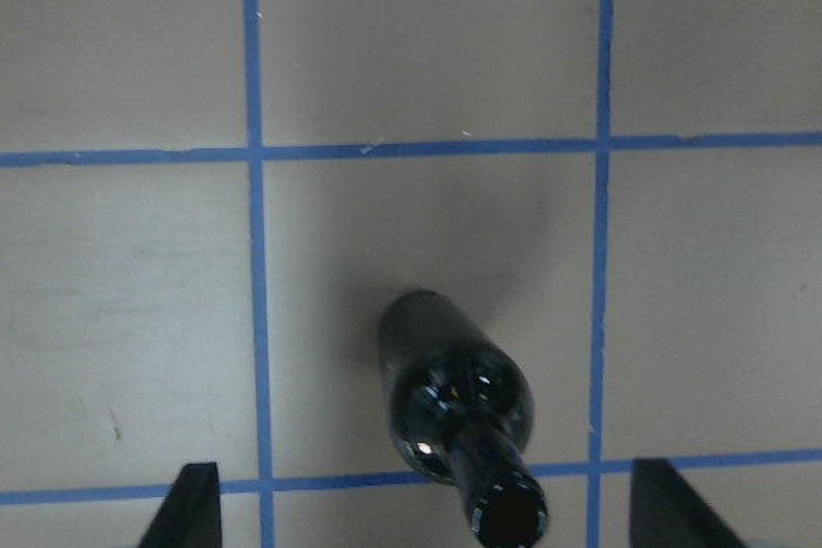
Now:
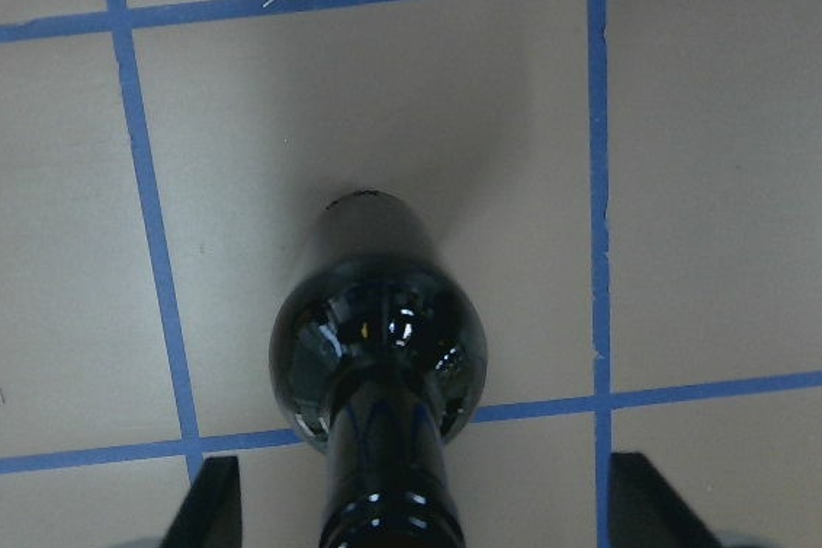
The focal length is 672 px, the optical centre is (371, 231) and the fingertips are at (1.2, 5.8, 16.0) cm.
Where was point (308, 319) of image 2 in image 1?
[417, 382]
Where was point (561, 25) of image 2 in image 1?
[576, 181]
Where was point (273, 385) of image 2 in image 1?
[387, 426]
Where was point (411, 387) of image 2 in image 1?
[493, 427]
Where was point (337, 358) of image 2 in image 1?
[442, 408]
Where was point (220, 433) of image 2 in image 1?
[289, 476]
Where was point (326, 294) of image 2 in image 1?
[426, 365]
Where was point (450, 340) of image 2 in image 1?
[513, 399]
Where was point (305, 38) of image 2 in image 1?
[390, 176]
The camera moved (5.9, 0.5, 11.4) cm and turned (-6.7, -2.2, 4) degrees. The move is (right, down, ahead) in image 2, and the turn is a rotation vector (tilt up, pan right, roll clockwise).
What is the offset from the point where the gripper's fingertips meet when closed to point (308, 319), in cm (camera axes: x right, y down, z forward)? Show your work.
Match in image 1: (417, 382)
Lens distortion: small
With the camera's turn undone = (417, 382) rotated by (6.7, 2.2, -4) degrees = (449, 297)
Disparity in x = 449 − 308 = 141 px
Pixels from centre = 449 − 371 = 78 px
Depth = (focal length × move right − pixels from centre × move ahead) / disparity = (672 × 5.9 − 78 × 11.4) / 141 = (3964.8 − 889.2) / 141 = 3075.6 / 141 = 21.8 cm
Right of the camera = (x − centre x) × depth / focal length = (308 − 371) × 21.8 / 672 = -2.0 cm
Down from the camera = (y − centre y) × depth / focal length = (319 − 231) × 21.8 / 672 = 2.9 cm
From the fingertips = (right, down, depth) − fingertips = (-2.0, 2.9, 21.8) − (1.2, 5.8, 16.0) = (-3.2, -2.9, 5.8) cm
Would closing now pinch that exact spot? no
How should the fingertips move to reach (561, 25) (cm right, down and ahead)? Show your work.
Match in image 1: (576, 181)
Lens distortion: small
With the camera's turn undone = (576, 181) rotated by (6.7, 2.2, -4) degrees = (601, 84)
Disparity in y = 84 − 25 = 59 px
Pixels from centre = 84 − 231 = -147 px
Depth = (focal length × move down − pixels from centre × move ahead) / disparity = (672 × 0.5 − (-147) × 11.4) / 59 = (336 − (-1675.8)) / 59 = 2011.8 / 59 = 34.1 cm
Right of the camera = (x − centre x) × depth / focal length = (561 − 371) × 34.1 / 672 = 9.6 cm
Down from the camera = (y − centre y) × depth / focal length = (25 − 231) × 34.1 / 672 = -10.5 cm
From the fingertips = (right, down, depth) − fingertips = (9.6, -10.5, 34.1) − (1.2, 5.8, 16.0) = (8.4, -16.3, 18.1) cm
Would closing now pinch that exact spot? no
